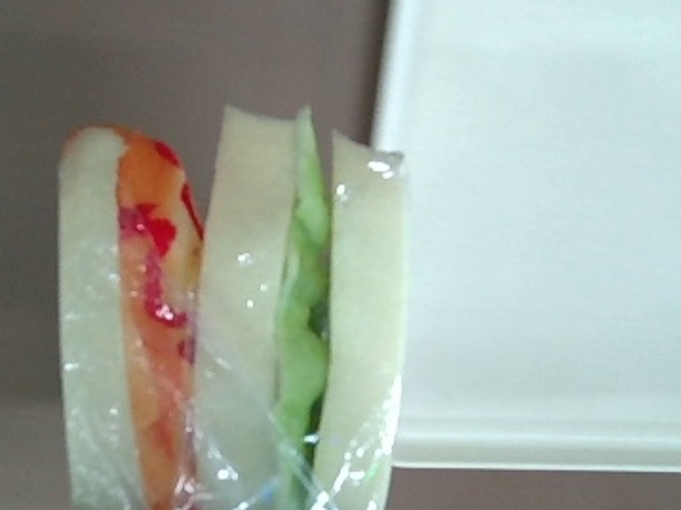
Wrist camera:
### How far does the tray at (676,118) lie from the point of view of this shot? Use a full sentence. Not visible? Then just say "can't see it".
Seen from the camera, the tray at (676,118) lies at a depth of 25.7 centimeters.

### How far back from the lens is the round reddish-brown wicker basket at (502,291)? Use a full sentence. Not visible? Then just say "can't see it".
can't see it

